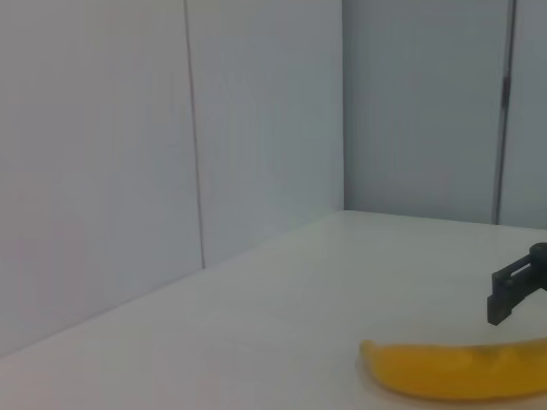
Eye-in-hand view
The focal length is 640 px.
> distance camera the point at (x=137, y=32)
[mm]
644 mm
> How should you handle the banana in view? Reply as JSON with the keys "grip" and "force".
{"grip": "across the middle of its curved body", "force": "gentle, to avoid bruising or denting it"}
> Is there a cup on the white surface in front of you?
No, there is no cup in view.
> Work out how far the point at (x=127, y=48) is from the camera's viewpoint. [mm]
635 mm
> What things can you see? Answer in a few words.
A yellow banana, a black gripper finger, a white surface and pale wall panels.
